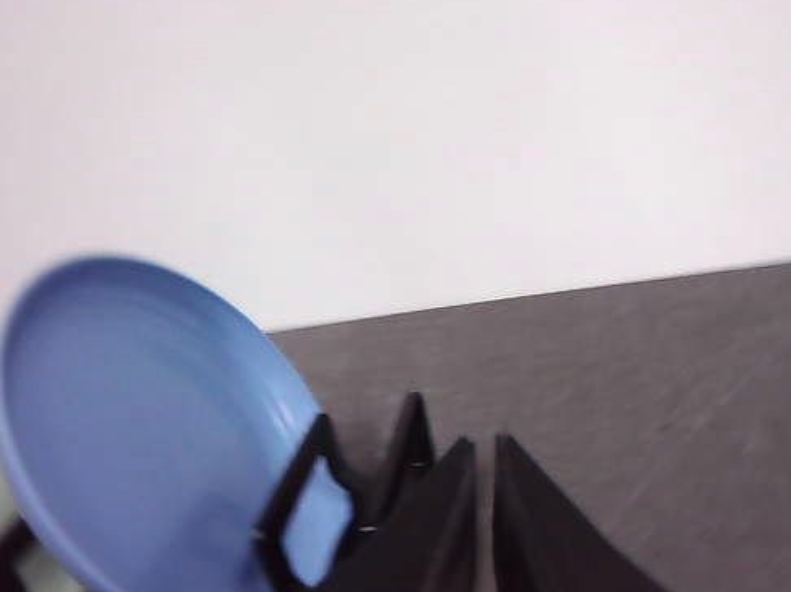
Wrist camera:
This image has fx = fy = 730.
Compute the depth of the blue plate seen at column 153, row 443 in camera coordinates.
36.1 centimetres
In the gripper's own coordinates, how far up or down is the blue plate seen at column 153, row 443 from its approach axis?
down 13.1 centimetres
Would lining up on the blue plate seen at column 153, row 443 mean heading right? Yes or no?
no
